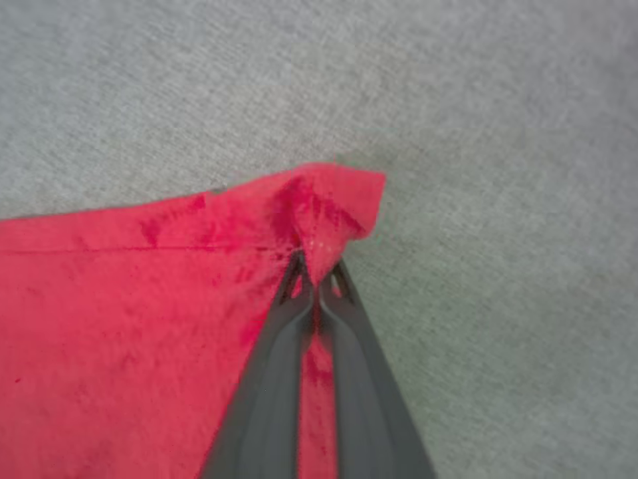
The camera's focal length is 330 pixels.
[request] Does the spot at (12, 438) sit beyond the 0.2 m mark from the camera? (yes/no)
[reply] no
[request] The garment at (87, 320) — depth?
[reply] I'd say 0.114 m.
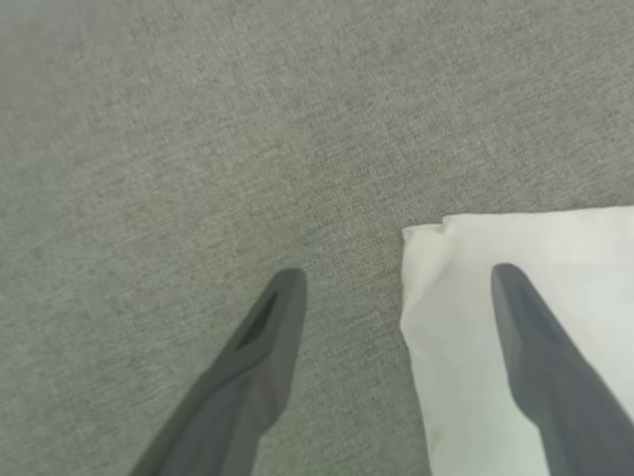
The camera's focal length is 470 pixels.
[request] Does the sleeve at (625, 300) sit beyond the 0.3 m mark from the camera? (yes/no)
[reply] no
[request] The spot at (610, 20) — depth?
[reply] I'd say 0.161 m.
